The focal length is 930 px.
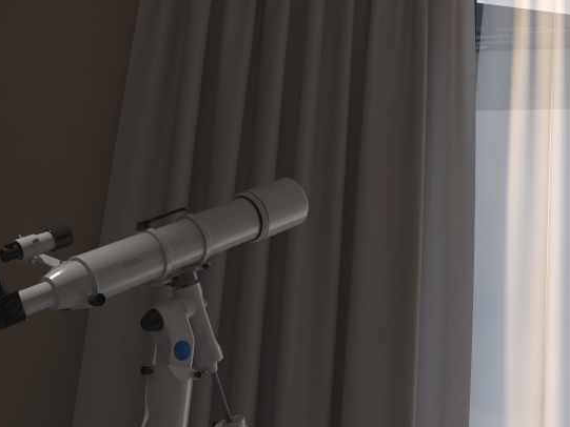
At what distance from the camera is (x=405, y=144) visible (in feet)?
8.88

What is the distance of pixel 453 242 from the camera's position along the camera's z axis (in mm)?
2633

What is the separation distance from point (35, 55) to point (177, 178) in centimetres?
64

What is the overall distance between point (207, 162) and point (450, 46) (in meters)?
0.82

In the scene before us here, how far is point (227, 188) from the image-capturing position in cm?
262

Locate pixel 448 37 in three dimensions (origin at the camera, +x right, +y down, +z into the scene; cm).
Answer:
(50, -55, 282)

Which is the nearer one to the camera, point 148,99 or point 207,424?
point 207,424

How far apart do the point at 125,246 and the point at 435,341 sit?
40.3 inches

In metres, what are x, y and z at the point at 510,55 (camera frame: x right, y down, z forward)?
(0.72, -0.50, 2.87)

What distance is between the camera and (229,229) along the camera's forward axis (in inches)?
80.1

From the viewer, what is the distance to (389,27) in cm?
284

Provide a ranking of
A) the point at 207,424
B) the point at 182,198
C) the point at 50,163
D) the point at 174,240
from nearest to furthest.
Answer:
the point at 174,240, the point at 207,424, the point at 182,198, the point at 50,163

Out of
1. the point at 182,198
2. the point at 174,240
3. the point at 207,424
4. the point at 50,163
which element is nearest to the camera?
the point at 174,240

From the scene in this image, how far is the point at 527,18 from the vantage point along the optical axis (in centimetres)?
294

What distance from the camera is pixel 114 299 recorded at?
2590 millimetres

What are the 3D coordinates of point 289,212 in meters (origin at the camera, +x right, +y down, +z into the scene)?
(0.01, 0.00, 2.15)

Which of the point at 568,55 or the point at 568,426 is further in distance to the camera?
the point at 568,55

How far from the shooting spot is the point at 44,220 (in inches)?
108

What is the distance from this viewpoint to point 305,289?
257 cm

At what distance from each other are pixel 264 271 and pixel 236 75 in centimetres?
60

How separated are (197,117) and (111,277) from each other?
100cm

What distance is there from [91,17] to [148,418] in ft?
4.82
